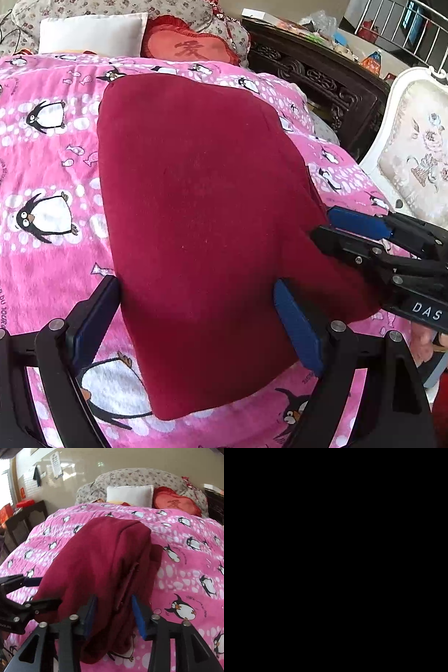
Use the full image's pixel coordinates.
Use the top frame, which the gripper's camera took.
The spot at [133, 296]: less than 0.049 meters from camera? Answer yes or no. no
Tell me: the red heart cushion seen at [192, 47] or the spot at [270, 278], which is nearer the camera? The spot at [270, 278] is the nearer one.
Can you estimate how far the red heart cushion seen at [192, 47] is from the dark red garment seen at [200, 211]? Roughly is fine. 85 centimeters
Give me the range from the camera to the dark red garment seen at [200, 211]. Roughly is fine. Estimated at 12 centimeters.
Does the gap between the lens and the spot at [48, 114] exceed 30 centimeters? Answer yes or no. no
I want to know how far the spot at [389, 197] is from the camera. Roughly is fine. Roughly 56 centimeters from the viewpoint.
